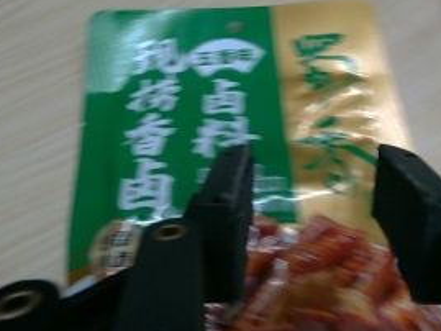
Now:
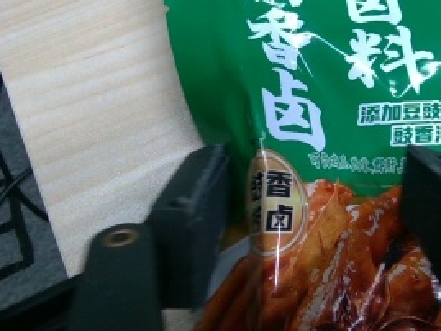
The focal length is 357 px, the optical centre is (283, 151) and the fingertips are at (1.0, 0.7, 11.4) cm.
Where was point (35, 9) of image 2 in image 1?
out of view
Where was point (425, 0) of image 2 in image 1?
[265, 96]
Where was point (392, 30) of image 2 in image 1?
[230, 118]
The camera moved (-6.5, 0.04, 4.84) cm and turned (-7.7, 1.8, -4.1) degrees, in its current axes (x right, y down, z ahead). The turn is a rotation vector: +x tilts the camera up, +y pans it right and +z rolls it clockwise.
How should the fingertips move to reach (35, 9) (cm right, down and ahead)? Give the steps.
In image 1: out of view, so can't triangulate
Estimated depth ≈ 13.8 cm
Right of the camera ≈ -9.7 cm
Down from the camera ≈ -5.6 cm
From the fingertips = (right, down, depth) - fingertips = (-9.7, -5.6, 13.8) - (1.0, 0.7, 11.4) = (-10.7, -6.3, 2.4) cm
Between the fingers? no
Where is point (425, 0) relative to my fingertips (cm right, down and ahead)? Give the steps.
In image 1: (265, 96)
Lens distortion: small
Corrected for the turn = (265, 96) rotated by (7.7, -1.8, 4.1) degrees = (259, 44)
Disparity in x = 259 - 425 = -166 px
Pixels from centre = 259 - 283 = -24 px
Depth = (focal length × move right - pixels from centre × move ahead) / disparity = (357 × (-6.5) - (-24) × 4.84) / (-166) = (-2320.5 - (-116.16)) / (-166) = -2204.34 / (-166) = 13.3 cm
Right of the camera = (x - centre x) × depth / focal length = (425 - 283) × 13.3 / 357 = 5.3 cm
Down from the camera = (y - centre y) × depth / focal length = (0 - 151) × 13.3 / 357 = -5.6 cm
From the fingertips = (right, down, depth) - fingertips = (5.3, -5.6, 13.3) - (1.0, 0.7, 11.4) = (4.3, -6.3, 1.9) cm
Between the fingers? no
